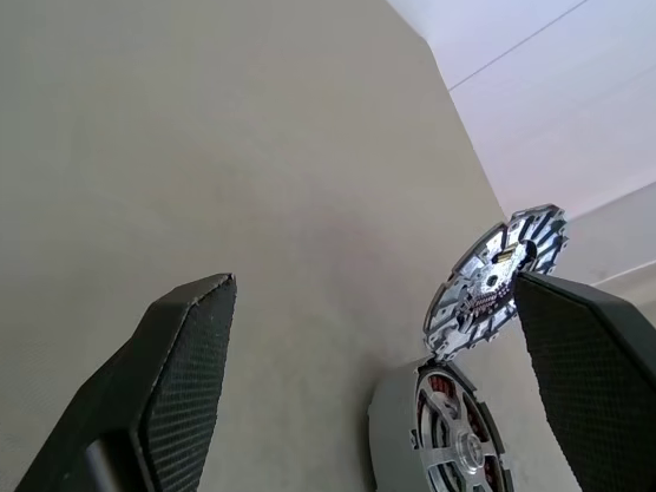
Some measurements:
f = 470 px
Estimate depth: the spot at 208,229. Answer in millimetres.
Looks like 193 millimetres.

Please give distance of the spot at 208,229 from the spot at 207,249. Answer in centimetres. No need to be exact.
roughly 1 centimetre

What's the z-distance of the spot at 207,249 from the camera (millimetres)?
It's roughly 187 millimetres from the lens.

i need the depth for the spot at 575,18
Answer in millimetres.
The camera is 778 millimetres from the spot at 575,18.

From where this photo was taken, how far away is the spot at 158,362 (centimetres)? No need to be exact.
The depth is 7 centimetres.

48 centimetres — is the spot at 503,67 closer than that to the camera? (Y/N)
N

